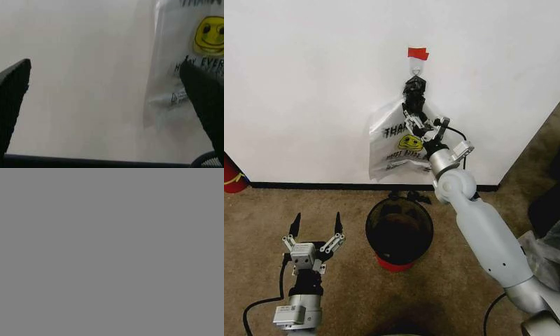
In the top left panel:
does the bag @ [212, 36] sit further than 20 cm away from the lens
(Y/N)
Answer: Y
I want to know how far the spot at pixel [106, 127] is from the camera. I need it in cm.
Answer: The spot at pixel [106, 127] sits 58.7 cm from the camera.
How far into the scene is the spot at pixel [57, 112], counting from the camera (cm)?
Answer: From the viewpoint of this photo, the spot at pixel [57, 112] is 56.2 cm away.
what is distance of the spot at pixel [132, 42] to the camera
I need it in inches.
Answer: From where the picture was taken, the spot at pixel [132, 42] is about 20.0 in away.
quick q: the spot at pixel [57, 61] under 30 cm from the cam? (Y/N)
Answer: N
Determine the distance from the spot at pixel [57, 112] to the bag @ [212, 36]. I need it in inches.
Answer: A string stretched from the spot at pixel [57, 112] to the bag @ [212, 36] would measure 17.2 in.
